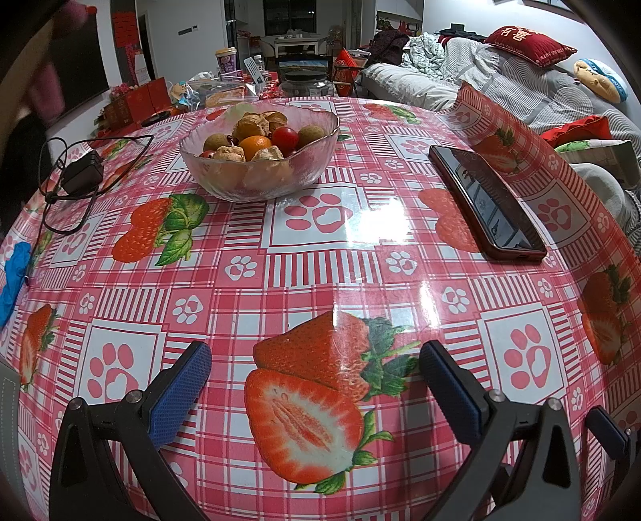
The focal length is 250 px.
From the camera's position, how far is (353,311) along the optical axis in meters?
0.128

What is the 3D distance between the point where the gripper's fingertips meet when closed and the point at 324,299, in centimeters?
2.2

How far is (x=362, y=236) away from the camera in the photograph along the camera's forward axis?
16.0 cm

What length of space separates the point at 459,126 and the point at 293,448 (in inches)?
17.88

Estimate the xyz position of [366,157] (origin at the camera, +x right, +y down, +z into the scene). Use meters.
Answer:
(0.052, -0.117, 0.226)

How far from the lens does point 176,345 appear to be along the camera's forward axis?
11.6cm

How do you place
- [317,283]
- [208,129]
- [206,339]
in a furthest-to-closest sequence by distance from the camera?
[208,129] → [317,283] → [206,339]

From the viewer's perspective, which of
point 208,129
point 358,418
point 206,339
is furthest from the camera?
point 208,129

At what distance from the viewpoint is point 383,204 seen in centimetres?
18.0

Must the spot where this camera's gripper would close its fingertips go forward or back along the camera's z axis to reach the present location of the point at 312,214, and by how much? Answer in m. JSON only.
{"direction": "forward", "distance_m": 0.042}

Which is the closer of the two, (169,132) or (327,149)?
(327,149)

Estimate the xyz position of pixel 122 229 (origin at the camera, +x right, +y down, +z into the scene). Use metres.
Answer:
(-0.173, -0.040, 0.171)

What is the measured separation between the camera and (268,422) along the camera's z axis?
9.6 cm

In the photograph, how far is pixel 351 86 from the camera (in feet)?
5.685

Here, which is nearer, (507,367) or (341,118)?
(507,367)

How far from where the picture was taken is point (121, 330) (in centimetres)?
11.8

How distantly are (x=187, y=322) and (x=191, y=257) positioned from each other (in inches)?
1.89

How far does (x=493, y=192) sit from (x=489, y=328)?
0.143 meters

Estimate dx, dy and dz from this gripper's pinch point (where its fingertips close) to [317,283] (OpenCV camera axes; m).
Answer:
(0.002, -0.029, 0.009)

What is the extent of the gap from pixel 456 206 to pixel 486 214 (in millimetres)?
29

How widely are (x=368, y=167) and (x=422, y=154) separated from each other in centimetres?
8.3

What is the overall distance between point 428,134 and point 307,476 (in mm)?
376

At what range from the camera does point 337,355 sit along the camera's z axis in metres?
0.115

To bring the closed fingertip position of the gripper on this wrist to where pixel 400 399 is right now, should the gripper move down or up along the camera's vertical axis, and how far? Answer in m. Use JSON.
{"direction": "down", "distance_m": 0.024}

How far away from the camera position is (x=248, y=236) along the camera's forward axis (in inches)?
6.32

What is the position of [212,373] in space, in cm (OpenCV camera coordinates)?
(-5.1, 4.9, 10.8)

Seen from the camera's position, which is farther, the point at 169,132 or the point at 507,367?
the point at 169,132
